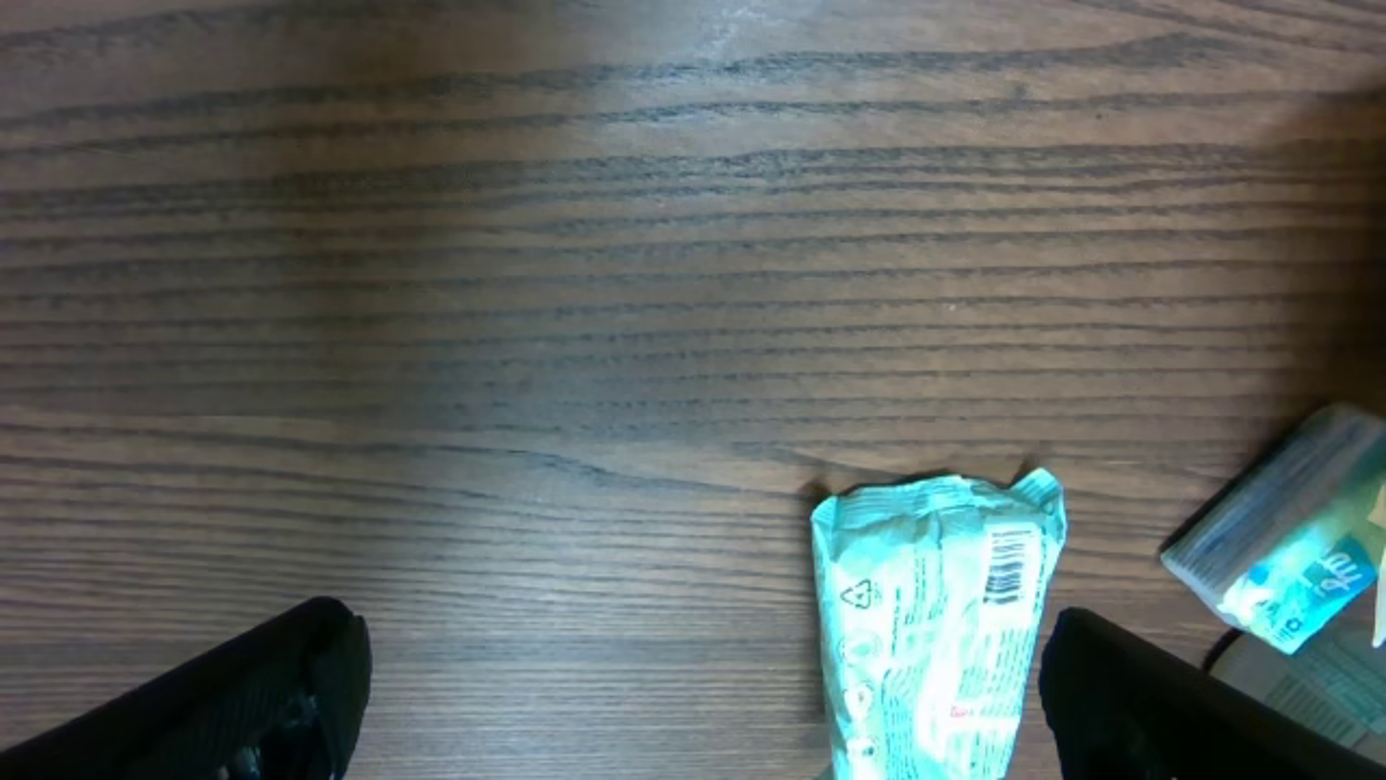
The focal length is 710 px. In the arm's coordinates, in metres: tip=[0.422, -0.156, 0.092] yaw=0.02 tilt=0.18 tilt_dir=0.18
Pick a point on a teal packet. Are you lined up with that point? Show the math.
Teal packet: pixel (1278, 555)
Where the gripper would land: (626, 366)
Error right in the picture ≈ 0.200 m
Error up in the picture ≈ -0.065 m
Picture right, in the arm's axes = (cos(yaw), sin(yaw)) = (cos(0.02), sin(0.02)) = (1.000, 0.020)
Picture up, in the arm's axes = (-sin(yaw), cos(yaw)) = (-0.020, 1.000)
Move = error right × picture right + error up × picture up = 0.200 × (1.000, 0.020) + (-0.065) × (-0.020, 1.000) = (0.201, -0.061) m
New position = tip + move = (0.422, -0.156) + (0.201, -0.061) = (0.623, -0.217) m
Length of the move = √(0.201² + (-0.061)²) = 0.210 m
Lined up (within 0.02 m)? 0.210 ≥ 0.02, so no
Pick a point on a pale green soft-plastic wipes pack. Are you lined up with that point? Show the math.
Pale green soft-plastic wipes pack: pixel (936, 549)
Where the gripper would land: (626, 366)
Error right in the picture ≈ 0.085 m
Error up in the picture ≈ -0.054 m
Picture right, in the arm's axes = (cos(yaw), sin(yaw)) = (cos(0.02), sin(0.02)) = (1.000, 0.020)
Picture up, in the arm's axes = (-sin(yaw), cos(yaw)) = (-0.020, 1.000)
Move = error right × picture right + error up × picture up = 0.085 × (1.000, 0.020) + (-0.054) × (-0.020, 1.000) = (0.086, -0.052) m
New position = tip + move = (0.422, -0.156) + (0.086, -0.052) = (0.508, -0.208) m
Length of the move = √(0.086² + (-0.052)²) = 0.100 m
Lined up (within 0.02 m)? 0.100 ≥ 0.02, so no
